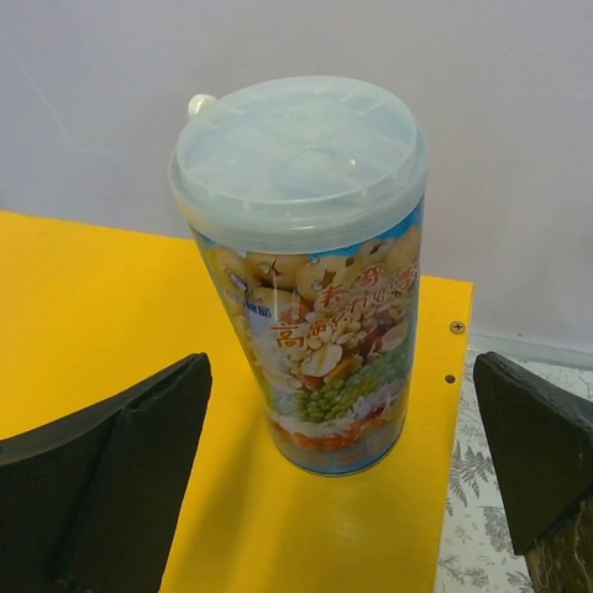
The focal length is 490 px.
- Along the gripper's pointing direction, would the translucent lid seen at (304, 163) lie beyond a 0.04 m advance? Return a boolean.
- False
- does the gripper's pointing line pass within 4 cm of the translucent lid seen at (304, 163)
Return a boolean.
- False
